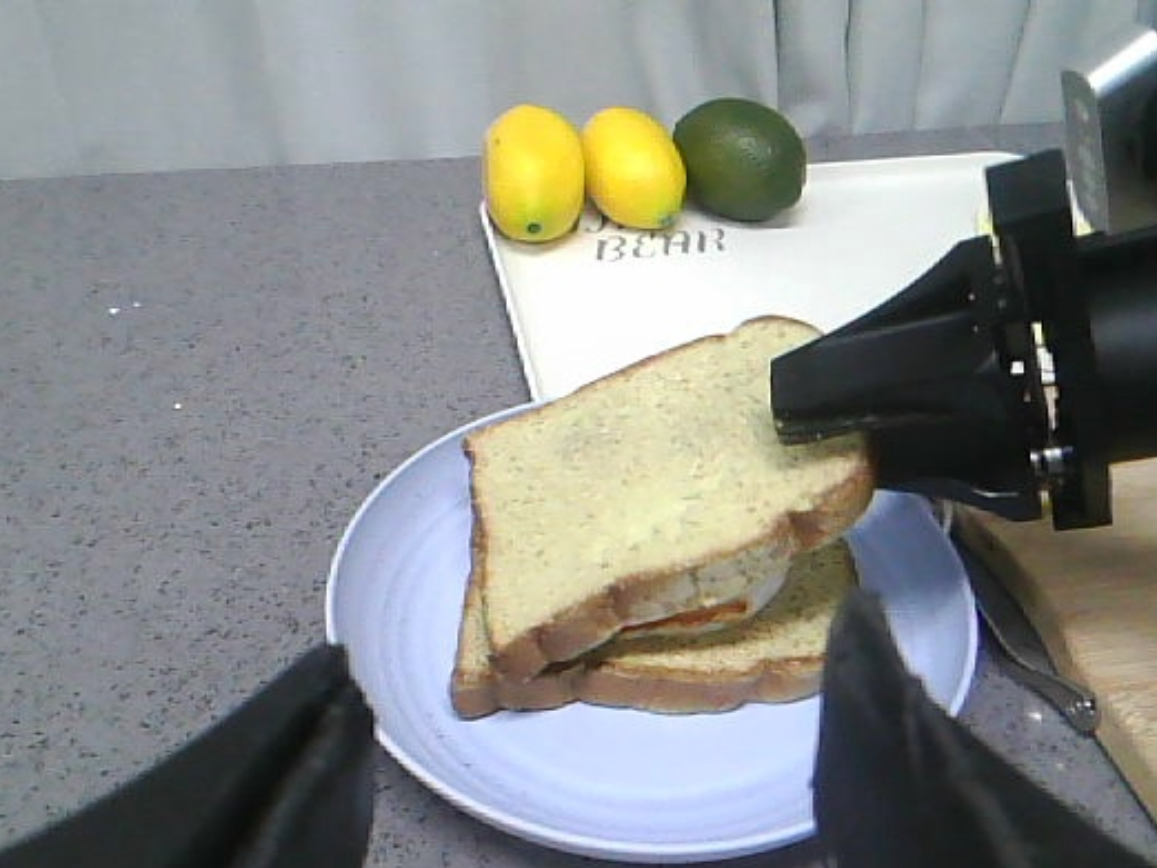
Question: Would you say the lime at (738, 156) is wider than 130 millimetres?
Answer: Nope

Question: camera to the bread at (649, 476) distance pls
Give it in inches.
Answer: Approximately 14.1 inches

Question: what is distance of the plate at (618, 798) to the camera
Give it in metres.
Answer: Approximately 0.345 metres

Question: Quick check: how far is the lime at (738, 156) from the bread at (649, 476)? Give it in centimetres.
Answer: Approximately 33.9 centimetres

